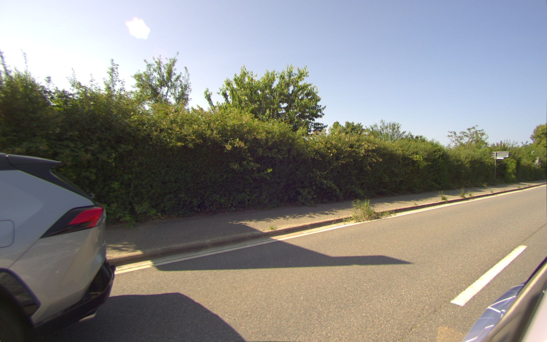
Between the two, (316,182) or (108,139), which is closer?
(108,139)

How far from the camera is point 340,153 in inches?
492

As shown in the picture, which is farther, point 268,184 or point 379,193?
point 379,193

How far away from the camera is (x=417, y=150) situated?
16.9 meters

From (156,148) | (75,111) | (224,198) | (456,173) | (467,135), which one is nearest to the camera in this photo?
(75,111)

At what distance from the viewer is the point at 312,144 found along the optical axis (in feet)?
39.8

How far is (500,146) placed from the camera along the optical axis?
38.5m

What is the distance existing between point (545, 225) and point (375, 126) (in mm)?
14755

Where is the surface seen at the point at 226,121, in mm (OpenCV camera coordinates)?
(-1412, -1427, 9146)

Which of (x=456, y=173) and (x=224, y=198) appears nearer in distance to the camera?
(x=224, y=198)

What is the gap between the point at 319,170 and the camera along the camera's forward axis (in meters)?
11.8

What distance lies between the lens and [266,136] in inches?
411

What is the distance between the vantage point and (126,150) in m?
7.33

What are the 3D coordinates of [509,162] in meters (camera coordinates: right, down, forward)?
(27.52, -0.60, 32.44)

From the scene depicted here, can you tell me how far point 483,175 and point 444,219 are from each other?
22.5 meters

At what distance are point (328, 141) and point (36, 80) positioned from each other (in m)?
10.0

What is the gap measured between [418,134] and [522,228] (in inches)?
609

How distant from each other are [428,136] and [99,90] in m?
20.4

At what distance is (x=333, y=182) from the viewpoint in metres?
11.5

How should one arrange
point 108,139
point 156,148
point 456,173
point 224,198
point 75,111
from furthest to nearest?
point 456,173 > point 224,198 > point 156,148 > point 108,139 > point 75,111

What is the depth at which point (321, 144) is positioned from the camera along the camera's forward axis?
11551 mm

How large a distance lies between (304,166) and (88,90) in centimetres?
756

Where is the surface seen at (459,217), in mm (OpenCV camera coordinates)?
(6131, 1558, 9135)
